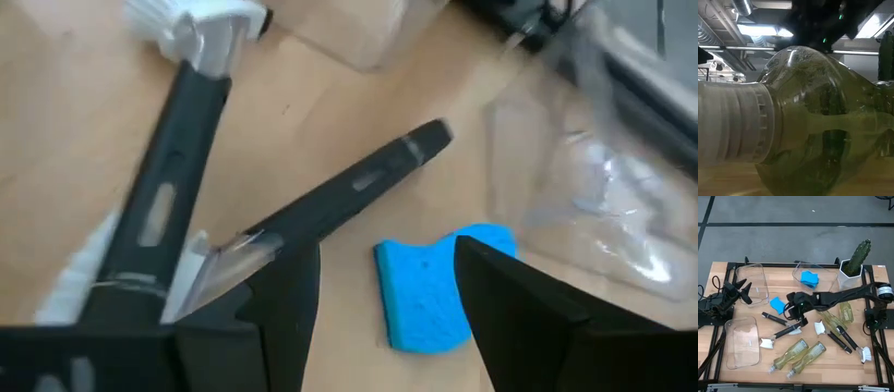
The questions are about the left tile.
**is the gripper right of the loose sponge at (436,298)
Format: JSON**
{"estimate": false}

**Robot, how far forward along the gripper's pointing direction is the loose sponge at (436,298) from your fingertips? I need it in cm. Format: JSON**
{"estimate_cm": 9.4}

